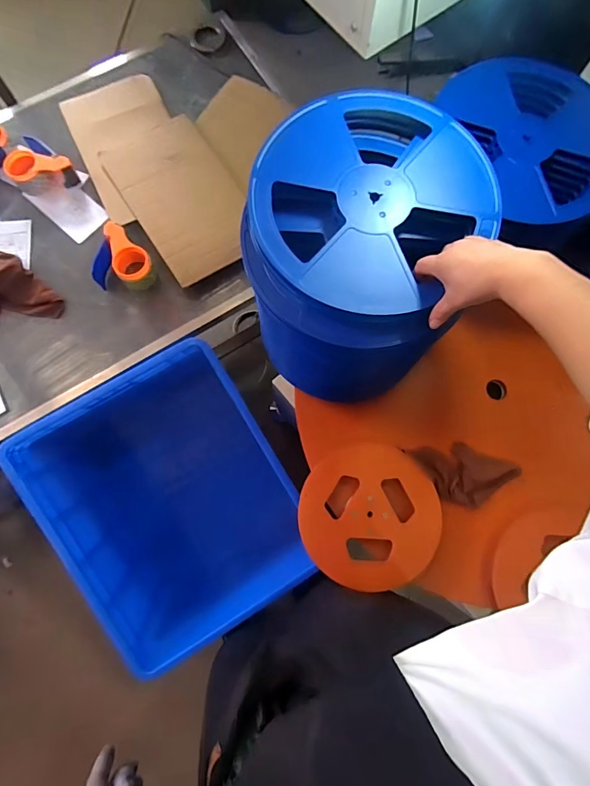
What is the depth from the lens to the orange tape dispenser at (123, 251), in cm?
95.0
